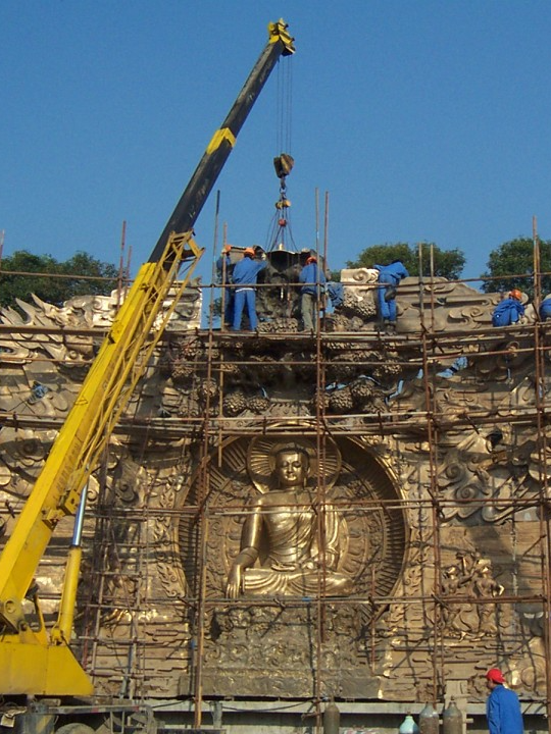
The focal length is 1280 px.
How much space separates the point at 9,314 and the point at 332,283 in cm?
505

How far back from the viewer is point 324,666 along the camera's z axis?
688 inches

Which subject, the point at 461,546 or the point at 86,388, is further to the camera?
the point at 461,546

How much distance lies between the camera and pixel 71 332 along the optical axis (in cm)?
1894

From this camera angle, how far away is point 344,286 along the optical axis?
65.9 ft

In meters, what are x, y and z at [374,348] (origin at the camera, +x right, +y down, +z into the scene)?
(1.51, -0.29, 19.41)

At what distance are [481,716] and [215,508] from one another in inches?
185

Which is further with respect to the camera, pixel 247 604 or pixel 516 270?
pixel 516 270

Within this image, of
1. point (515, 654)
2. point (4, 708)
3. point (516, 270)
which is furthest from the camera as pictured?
point (516, 270)

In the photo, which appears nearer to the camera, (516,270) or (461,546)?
(461,546)

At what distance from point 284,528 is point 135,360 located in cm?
438

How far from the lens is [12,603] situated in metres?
13.3

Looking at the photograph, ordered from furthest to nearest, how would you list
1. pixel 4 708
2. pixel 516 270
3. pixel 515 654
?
1. pixel 516 270
2. pixel 515 654
3. pixel 4 708

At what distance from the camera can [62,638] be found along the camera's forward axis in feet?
46.3

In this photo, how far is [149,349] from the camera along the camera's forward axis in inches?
694

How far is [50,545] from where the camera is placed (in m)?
18.8

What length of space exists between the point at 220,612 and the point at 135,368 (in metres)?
3.69

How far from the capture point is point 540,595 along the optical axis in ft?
56.1

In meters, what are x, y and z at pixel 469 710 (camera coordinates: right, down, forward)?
(2.55, 4.50, 16.72)

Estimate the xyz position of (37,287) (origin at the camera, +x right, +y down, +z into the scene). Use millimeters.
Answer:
(-6312, -2095, 33781)

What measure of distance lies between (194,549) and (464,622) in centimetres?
424

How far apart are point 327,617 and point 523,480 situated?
350 cm

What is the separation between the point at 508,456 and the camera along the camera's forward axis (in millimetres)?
18703
